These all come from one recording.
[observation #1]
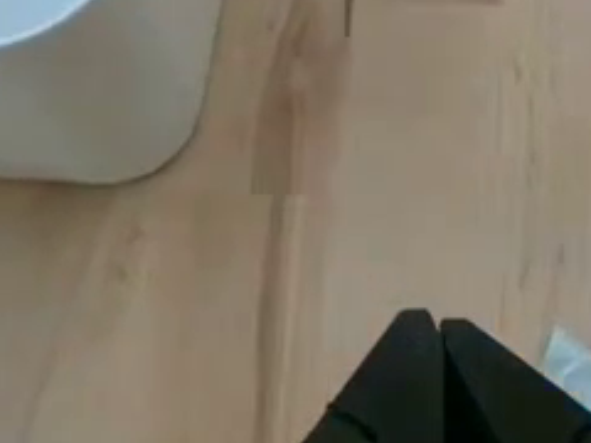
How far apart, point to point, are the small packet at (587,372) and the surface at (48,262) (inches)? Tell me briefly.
Around 5.6 inches, point to point.
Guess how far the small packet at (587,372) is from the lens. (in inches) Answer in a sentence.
Its depth is about 7.5 inches.
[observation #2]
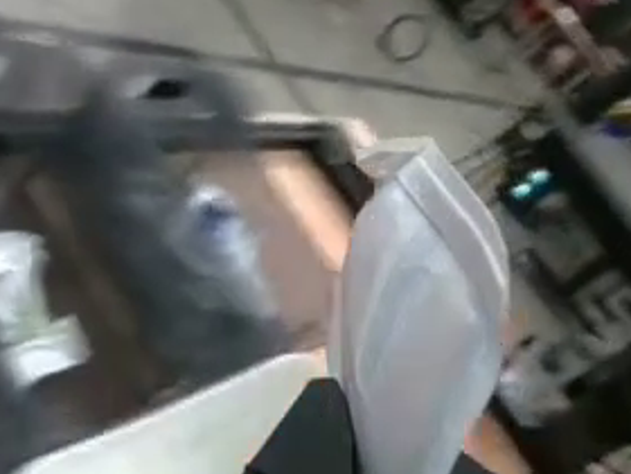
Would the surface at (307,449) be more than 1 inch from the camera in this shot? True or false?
true
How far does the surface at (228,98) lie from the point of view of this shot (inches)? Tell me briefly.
Estimated at 20.1 inches.
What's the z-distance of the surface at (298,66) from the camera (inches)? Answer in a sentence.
The camera is 131.2 inches from the surface at (298,66).
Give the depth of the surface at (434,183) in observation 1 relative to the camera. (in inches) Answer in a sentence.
The depth is 8.4 inches.
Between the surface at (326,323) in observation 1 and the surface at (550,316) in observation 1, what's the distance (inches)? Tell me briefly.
~2.2 inches
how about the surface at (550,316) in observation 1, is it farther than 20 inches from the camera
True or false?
false
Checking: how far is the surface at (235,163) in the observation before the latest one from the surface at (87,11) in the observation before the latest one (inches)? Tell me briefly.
Looks like 3.2 inches.
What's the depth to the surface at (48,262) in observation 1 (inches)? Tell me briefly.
Around 8.7 inches.
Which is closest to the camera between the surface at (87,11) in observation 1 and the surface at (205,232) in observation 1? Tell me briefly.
Looks like the surface at (87,11) in observation 1.
